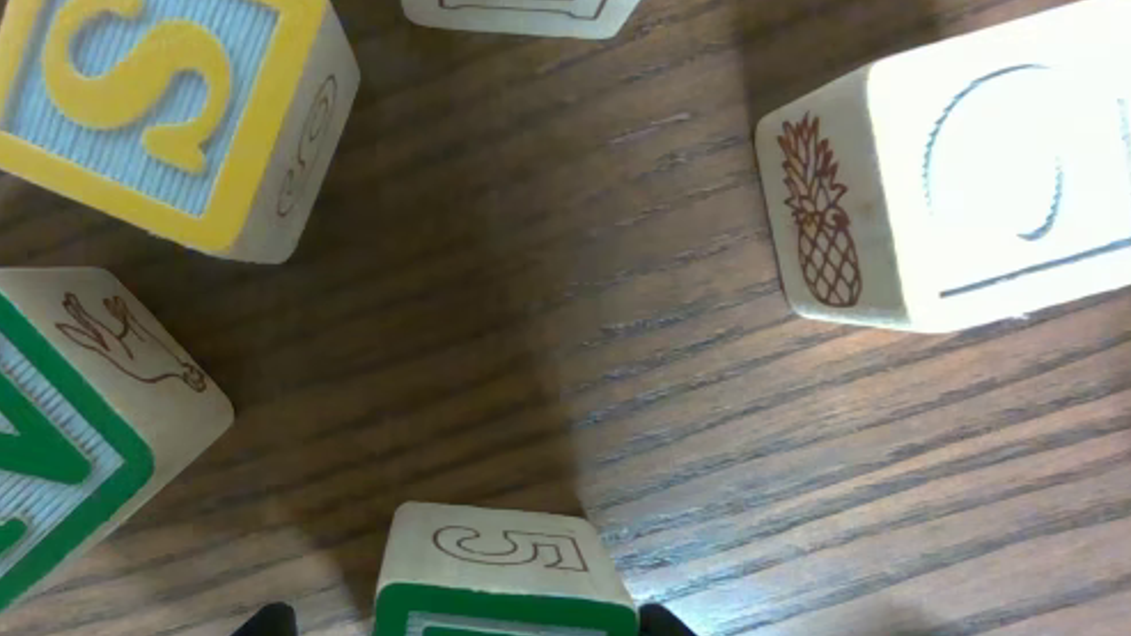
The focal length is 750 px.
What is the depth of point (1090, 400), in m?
0.111
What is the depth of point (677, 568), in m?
0.114
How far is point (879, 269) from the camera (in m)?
0.083
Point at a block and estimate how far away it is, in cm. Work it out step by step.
Position in the image: (971, 166)
Edge pixels: (940, 44), (1018, 316)
Apparent size = sqrt((1018 - 940)**2 + (316 - 44)**2) = 283 px
Real size ~ 3.0 cm
Depth = focal length * real size / apparent size = 750 * 3.0 / 283 = 8.0 cm
